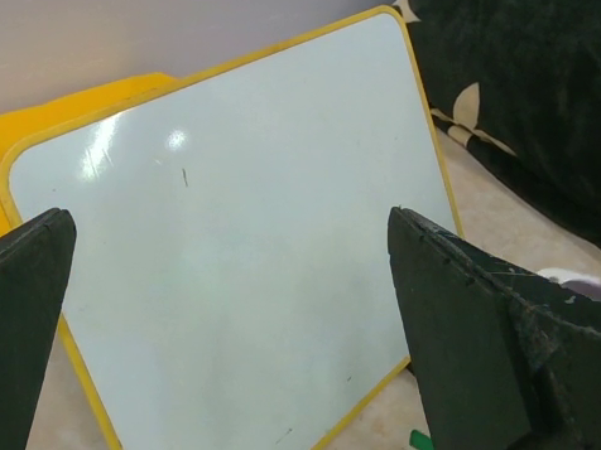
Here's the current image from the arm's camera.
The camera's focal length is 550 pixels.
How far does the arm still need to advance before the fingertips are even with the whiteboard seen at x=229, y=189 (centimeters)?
Something like 12.5 centimeters.

